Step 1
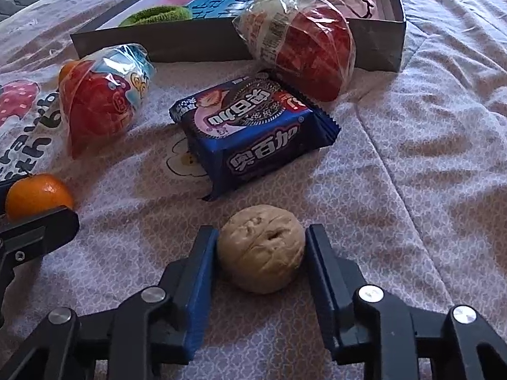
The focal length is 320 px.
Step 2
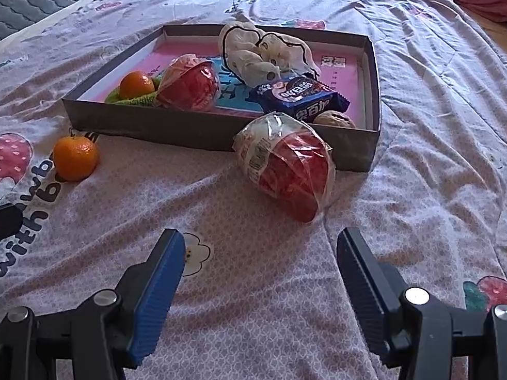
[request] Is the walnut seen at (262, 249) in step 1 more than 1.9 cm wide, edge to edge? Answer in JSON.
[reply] {"answer": true}
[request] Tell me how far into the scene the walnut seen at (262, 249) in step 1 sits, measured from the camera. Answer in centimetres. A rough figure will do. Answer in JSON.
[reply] {"answer_cm": 10}
